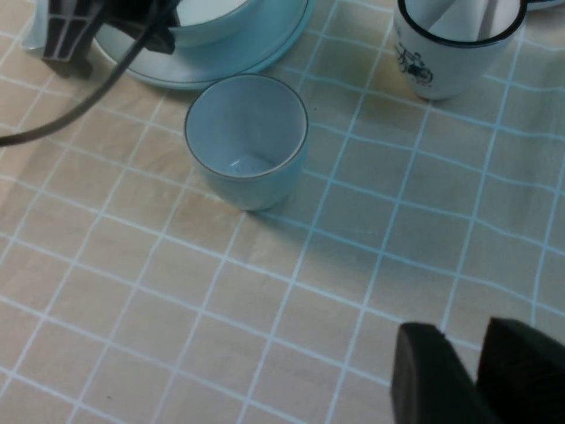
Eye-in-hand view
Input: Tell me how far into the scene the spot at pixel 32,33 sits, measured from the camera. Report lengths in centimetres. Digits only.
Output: 42.7
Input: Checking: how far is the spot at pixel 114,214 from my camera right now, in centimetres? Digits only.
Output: 36.8
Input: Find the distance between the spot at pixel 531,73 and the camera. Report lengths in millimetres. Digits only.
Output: 401
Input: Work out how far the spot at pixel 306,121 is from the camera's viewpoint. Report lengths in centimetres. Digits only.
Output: 30.4
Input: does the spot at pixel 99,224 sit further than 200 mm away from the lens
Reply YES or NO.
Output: YES
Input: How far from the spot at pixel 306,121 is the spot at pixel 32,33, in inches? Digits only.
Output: 10.4
